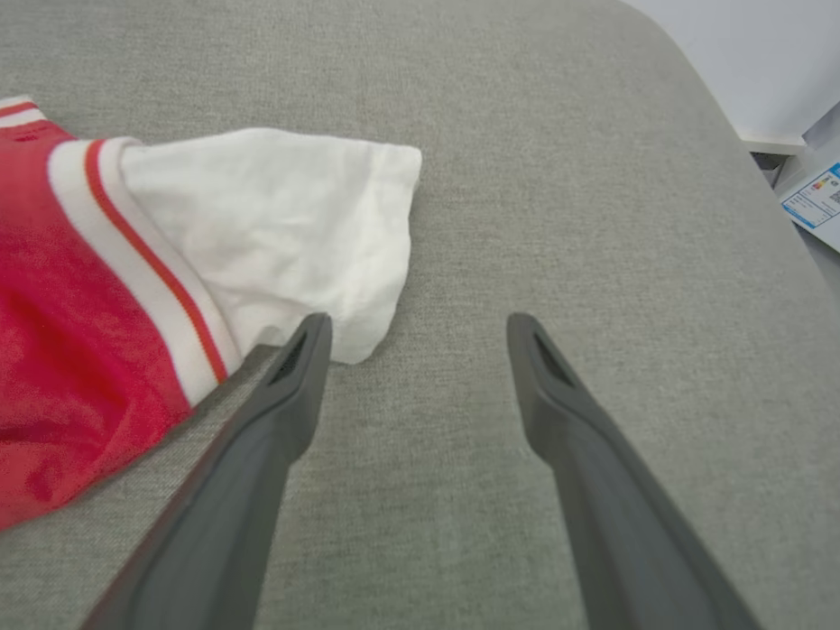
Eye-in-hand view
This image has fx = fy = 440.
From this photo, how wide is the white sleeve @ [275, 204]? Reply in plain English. That'd be about 73 mm.
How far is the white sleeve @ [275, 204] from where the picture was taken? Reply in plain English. Somewhere near 130 mm.
